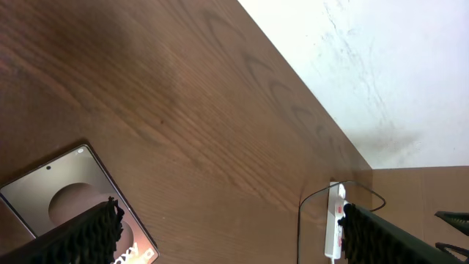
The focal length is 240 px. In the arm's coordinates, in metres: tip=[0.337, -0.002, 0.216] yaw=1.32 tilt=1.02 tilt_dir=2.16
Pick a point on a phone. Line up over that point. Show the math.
Phone: at (61, 189)
Where the gripper would land: (75, 197)
Error right in the image ≈ -0.013 m
Error up in the image ≈ 0.008 m
Image right, in the arm's axes = (cos(yaw), sin(yaw)) = (cos(1.32), sin(1.32)) = (0.248, 0.969)
Image up, in the arm's axes = (-sin(yaw), cos(yaw)) = (-0.969, 0.248)
Move = error right × image right + error up × image up = -0.013 × (0.248, 0.969) + 0.008 × (-0.969, 0.248) = (-0.011, -0.011) m
Target = tip + move = (0.337, -0.002) + (-0.011, -0.011) = (0.326, -0.013) m
Distance to move = √((-0.011)² + (-0.011)²) = 0.016 m
Lined up before the move (within 0.02 m)? 0.016 < 0.02, so yes
